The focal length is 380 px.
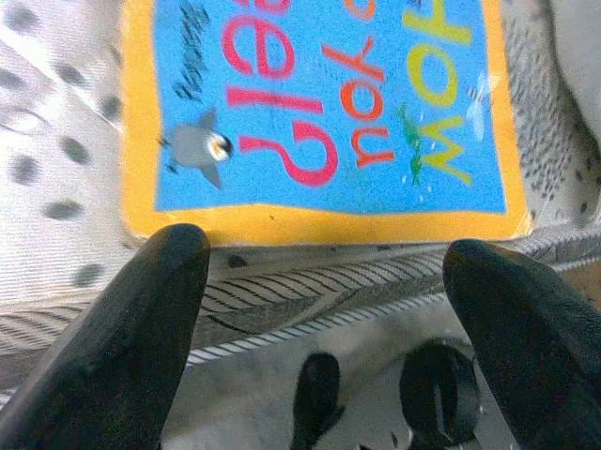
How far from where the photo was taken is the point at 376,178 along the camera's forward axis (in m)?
0.132

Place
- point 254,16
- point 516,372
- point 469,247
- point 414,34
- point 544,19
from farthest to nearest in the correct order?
point 544,19 → point 414,34 → point 254,16 → point 469,247 → point 516,372

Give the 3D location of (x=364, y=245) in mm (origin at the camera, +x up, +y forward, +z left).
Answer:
(-7, 131, -21)

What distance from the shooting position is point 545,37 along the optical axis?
0.205 meters

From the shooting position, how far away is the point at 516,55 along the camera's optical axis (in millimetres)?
189

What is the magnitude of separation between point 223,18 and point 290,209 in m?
0.061

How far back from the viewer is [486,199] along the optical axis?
0.530 feet

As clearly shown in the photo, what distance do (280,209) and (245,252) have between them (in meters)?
0.017

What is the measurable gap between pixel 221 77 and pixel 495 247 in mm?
87

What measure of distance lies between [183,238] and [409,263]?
0.087m

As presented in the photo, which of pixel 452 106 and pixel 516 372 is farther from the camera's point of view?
pixel 452 106

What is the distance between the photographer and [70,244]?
0.099 m

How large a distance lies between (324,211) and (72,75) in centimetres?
8.1

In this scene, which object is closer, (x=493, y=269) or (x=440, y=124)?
(x=493, y=269)

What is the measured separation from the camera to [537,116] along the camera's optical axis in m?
0.195

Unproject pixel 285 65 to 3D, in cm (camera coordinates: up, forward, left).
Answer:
(5.1, 11.9, 0.6)

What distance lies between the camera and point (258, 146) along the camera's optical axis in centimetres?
11.4

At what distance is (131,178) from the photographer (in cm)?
10.3

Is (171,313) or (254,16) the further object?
(254,16)

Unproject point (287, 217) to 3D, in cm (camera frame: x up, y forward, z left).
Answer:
(0.3, 11.8, 0.5)

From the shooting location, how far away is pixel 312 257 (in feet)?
0.404

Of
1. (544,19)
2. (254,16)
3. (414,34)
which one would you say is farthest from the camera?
(544,19)
